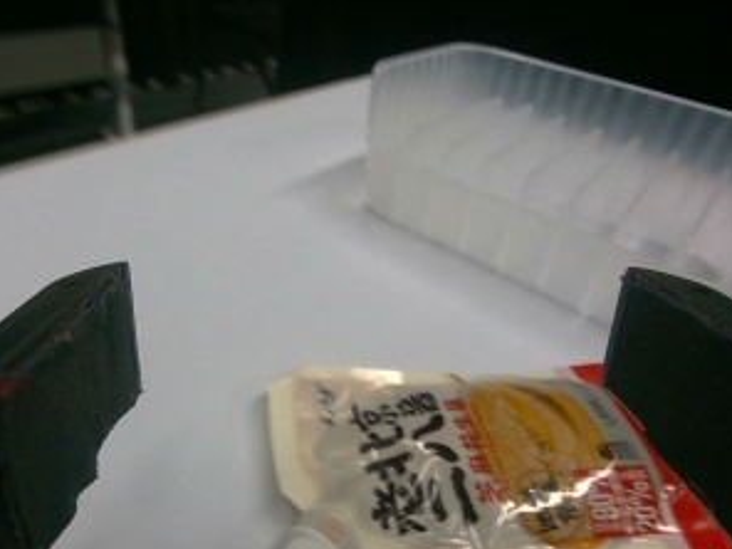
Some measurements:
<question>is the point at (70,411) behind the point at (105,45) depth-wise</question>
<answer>no</answer>
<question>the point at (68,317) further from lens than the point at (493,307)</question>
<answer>no</answer>
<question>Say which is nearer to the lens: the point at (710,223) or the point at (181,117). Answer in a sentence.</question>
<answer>That's the point at (710,223).</answer>
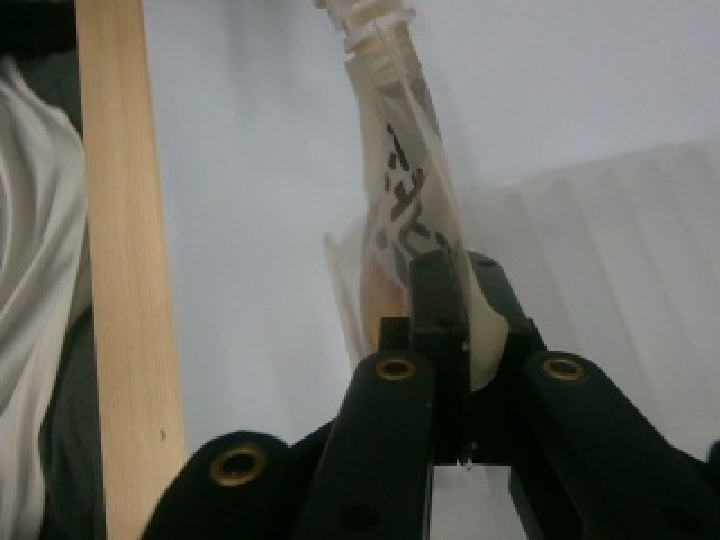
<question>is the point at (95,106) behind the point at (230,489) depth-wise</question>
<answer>yes</answer>
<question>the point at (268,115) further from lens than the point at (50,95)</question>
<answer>no</answer>
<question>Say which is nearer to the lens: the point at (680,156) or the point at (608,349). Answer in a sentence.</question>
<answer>That's the point at (608,349).</answer>
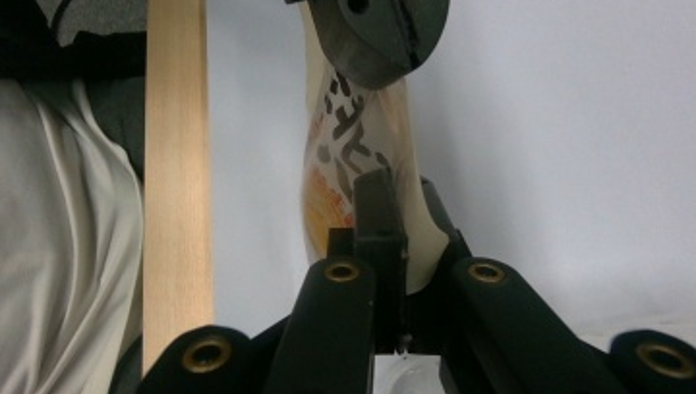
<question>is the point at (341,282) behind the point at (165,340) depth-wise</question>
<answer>no</answer>
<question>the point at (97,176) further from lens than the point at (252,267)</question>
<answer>yes</answer>
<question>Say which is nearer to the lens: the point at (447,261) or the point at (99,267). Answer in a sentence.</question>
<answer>That's the point at (447,261).</answer>
